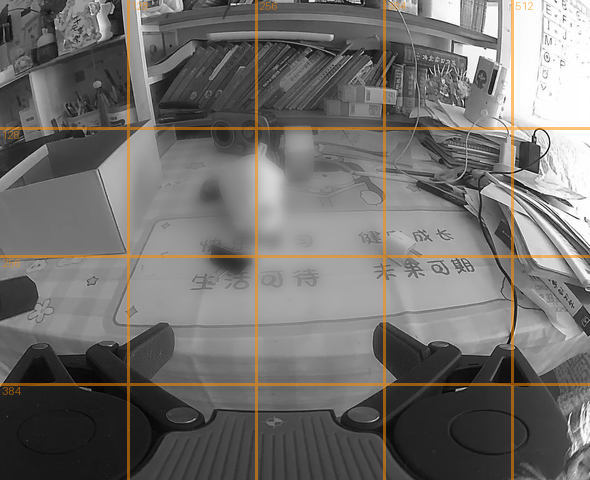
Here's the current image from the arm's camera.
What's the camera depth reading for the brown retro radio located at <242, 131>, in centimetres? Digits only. 57.4
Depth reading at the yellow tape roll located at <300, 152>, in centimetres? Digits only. 46.2
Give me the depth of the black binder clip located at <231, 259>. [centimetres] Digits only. 33.0
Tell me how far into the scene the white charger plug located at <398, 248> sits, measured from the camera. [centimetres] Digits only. 34.0
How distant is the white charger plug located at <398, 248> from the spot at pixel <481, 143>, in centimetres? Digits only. 42.7
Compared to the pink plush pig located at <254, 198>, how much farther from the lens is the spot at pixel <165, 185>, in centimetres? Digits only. 15.9
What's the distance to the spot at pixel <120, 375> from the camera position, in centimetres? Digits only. 6.3
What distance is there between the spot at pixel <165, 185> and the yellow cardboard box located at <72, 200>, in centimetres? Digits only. 21.8
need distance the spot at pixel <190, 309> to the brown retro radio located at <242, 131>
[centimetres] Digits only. 40.1
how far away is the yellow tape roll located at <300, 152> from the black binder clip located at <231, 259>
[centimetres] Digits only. 21.8
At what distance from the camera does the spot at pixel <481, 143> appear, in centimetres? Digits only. 56.3
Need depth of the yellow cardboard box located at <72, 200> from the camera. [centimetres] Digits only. 29.8
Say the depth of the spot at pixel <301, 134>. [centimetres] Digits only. 46.3
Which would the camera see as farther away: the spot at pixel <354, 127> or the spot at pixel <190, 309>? spot at pixel <354, 127>
